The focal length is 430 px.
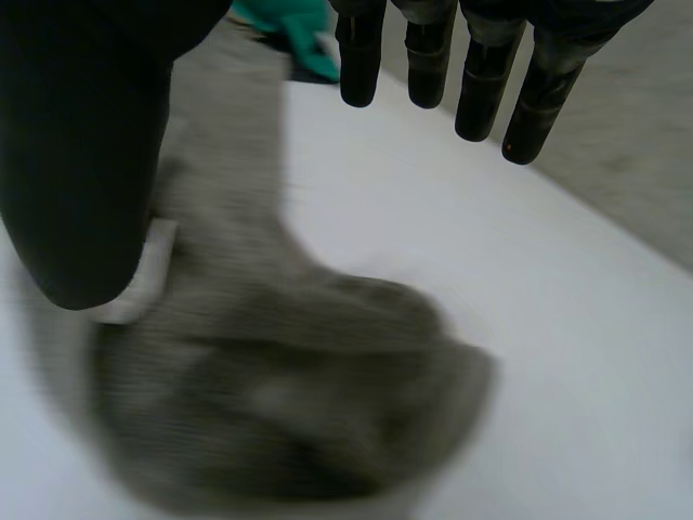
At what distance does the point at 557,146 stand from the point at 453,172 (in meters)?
0.246

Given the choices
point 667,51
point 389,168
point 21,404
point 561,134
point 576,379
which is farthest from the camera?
point 561,134

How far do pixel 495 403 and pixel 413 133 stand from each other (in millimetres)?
404

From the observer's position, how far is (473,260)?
1.192ft

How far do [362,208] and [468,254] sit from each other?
100mm

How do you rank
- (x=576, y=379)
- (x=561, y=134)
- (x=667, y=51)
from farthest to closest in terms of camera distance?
1. (x=561, y=134)
2. (x=667, y=51)
3. (x=576, y=379)

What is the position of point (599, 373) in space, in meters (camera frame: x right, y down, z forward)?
(0.187, 0.085, 0.308)

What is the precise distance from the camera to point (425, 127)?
2.008ft

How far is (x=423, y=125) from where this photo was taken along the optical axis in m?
0.620

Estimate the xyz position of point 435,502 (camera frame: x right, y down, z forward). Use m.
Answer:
(0.041, 0.109, 0.188)

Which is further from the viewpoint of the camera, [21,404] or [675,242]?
[675,242]

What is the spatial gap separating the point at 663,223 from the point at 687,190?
51 millimetres

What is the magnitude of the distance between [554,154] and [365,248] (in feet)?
1.564

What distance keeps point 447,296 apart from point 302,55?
40.7cm

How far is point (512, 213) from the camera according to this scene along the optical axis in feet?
1.576

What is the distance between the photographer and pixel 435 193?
44.0cm

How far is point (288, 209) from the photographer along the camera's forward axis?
0.317 metres

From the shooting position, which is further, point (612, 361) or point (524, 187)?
point (524, 187)

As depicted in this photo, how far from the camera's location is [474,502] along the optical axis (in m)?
0.195

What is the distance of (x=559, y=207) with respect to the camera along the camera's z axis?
0.576 meters

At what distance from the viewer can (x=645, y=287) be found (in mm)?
473

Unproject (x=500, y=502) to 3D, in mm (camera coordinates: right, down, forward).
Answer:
(75, 116, 200)

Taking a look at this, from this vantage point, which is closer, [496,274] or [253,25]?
[496,274]
